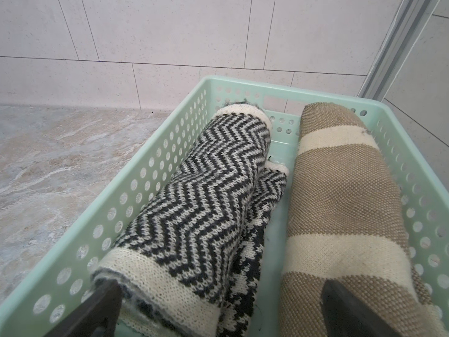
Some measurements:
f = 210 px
Is the shallow mint-green perforated plastic basket at (139, 180) left or right of the robot hand?
A) right
B) left
B)
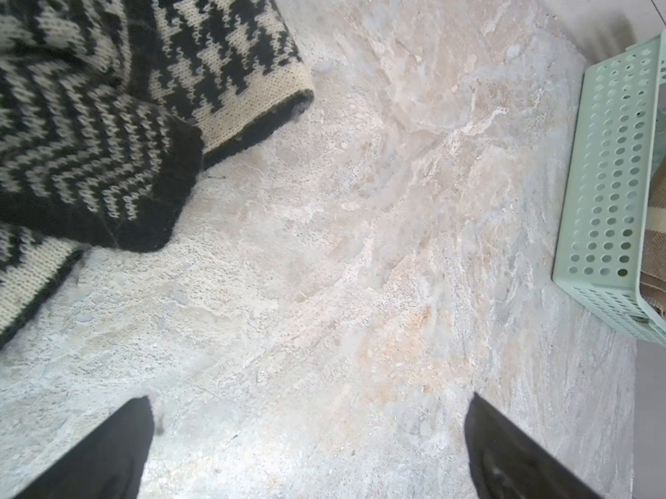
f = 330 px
Is the black-and-white knitted cloth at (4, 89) left or right of the robot hand?
A) right
B) left
B)
